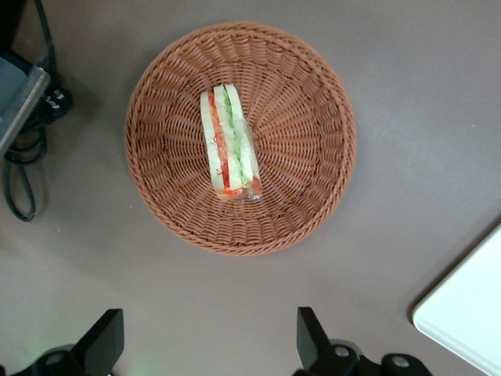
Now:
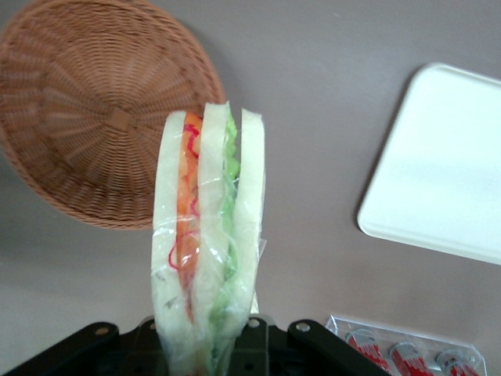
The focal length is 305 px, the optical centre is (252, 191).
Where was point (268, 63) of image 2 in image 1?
[394, 144]
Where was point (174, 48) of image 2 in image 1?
[324, 106]
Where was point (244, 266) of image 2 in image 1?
moved
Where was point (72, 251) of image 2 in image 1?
[131, 243]
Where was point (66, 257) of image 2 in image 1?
[123, 247]
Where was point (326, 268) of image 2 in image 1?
[363, 345]
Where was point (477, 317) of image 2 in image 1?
out of view
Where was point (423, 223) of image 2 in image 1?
[472, 337]
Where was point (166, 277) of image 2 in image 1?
moved
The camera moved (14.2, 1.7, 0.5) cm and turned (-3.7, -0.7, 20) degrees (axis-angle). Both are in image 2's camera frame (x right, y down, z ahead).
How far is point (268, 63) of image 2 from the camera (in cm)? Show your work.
In image 1: (394, 144)
Lens distortion: small
With the camera's turn undone = (394, 144) rotated by (3.7, 0.7, -20) degrees = (372, 76)
Shift in x = 372 - 268 = 104 px
Pixels from centre = 372 - 252 = 120 px
Depth = (focal length × move right - pixels from centre × move ahead) / shift = (305 × 14.2 - 120 × 0.5) / 104 = (4331 - 60) / 104 = 4271 / 104 = 41.1 cm
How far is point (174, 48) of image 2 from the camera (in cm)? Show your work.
In image 1: (324, 106)
Lens distortion: small
With the camera's turn undone = (324, 106) rotated by (3.7, 0.7, -20) degrees = (292, 64)
Shift in x = 292 - 174 = 118 px
Pixels from centre = 292 - 252 = 40 px
Depth = (focal length × move right - pixels from centre × move ahead) / shift = (305 × 14.2 - 40 × 0.5) / 118 = (4331 - 20) / 118 = 4311 / 118 = 36.5 cm
